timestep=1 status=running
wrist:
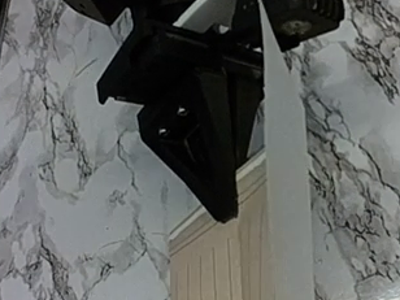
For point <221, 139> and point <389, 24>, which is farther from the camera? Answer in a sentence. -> In this photo, of point <221, 139> and point <389, 24>, the more distant one is point <389, 24>.
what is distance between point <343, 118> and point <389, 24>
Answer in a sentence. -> The straight-line distance between point <343, 118> and point <389, 24> is 10.5cm.
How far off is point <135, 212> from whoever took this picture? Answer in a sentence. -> In camera coordinates, point <135, 212> has a depth of 35.8cm.
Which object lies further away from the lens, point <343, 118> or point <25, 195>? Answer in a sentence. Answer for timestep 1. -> Of point <343, 118> and point <25, 195>, the one sitting further away is point <25, 195>.
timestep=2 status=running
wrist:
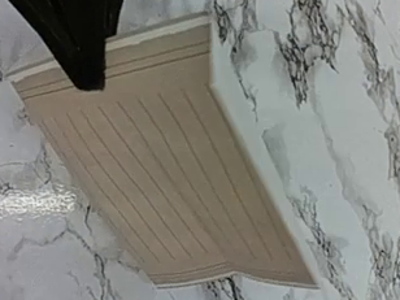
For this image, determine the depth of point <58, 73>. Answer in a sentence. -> Point <58, 73> has a depth from the camera of 21.7cm.
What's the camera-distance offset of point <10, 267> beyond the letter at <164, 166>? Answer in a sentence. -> The range offset of point <10, 267> beyond the letter at <164, 166> is 9.5cm.
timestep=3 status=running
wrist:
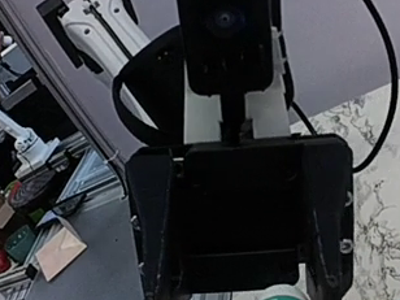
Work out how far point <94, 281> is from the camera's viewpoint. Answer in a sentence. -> Judging by eye, point <94, 281> is 77.5cm from the camera.
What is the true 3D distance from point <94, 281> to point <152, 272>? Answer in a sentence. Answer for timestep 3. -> The 3D distance between point <94, 281> and point <152, 272> comes to 69.0cm.
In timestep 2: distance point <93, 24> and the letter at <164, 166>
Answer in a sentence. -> The distance separating point <93, 24> and the letter at <164, 166> is roughly 8.1cm.
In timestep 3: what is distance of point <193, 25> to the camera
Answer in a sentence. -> The depth of point <193, 25> is 17.7cm.
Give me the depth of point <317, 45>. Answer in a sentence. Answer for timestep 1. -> Point <317, 45> appears at a camera distance of 37.2cm.
